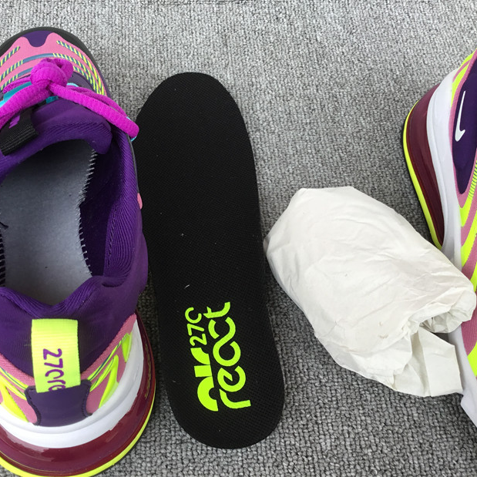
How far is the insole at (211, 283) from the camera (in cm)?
36.3
